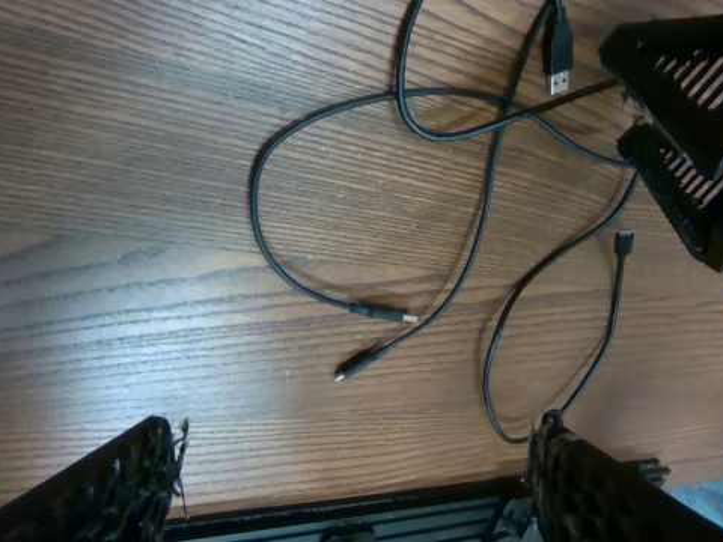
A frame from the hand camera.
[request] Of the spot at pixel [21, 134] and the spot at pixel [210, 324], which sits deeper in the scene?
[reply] The spot at pixel [210, 324]
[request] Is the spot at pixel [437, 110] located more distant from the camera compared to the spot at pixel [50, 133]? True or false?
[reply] True
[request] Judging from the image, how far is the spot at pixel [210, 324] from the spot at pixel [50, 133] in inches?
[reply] 5.0 inches
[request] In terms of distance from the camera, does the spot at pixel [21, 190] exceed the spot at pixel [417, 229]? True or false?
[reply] False
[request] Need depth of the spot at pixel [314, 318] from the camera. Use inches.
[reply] 12.4 inches
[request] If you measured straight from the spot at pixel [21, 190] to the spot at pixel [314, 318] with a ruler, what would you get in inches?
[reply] 6.7 inches
